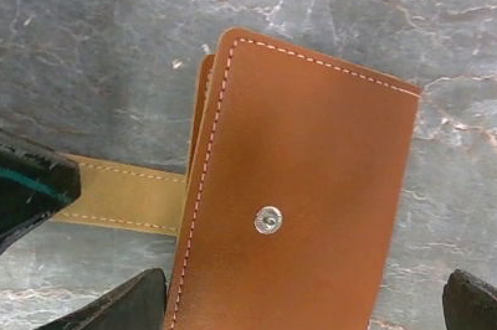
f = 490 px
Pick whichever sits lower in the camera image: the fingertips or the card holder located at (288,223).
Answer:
The fingertips are lower in the camera image.
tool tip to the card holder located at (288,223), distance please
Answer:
0.019 m away.
